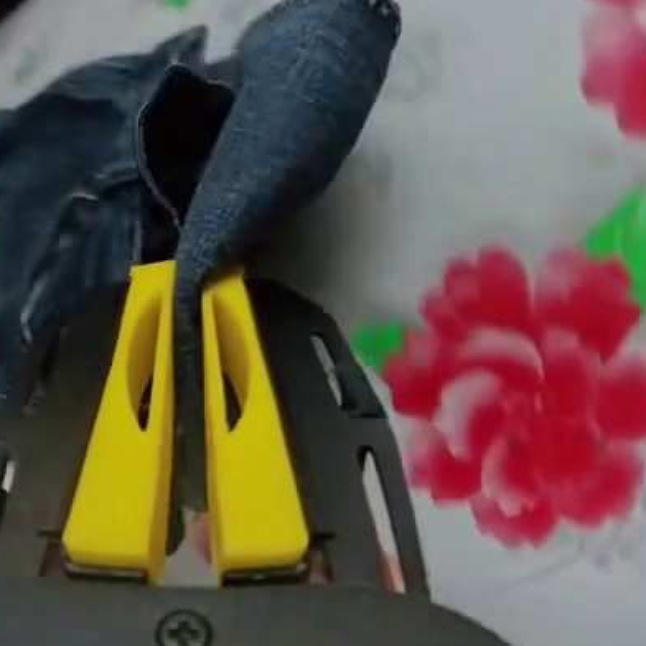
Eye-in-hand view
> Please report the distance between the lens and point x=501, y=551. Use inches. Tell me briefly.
Point x=501, y=551 is at a depth of 9.4 inches.
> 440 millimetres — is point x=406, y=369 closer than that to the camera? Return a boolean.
true
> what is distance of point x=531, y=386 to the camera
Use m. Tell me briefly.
The distance from the camera to point x=531, y=386 is 0.236 metres.
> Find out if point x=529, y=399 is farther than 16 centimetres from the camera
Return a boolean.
true
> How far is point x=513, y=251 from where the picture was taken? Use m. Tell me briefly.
From where the picture was taken, point x=513, y=251 is about 0.239 metres away.
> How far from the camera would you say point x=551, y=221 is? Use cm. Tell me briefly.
Point x=551, y=221 sits 23.0 centimetres from the camera.
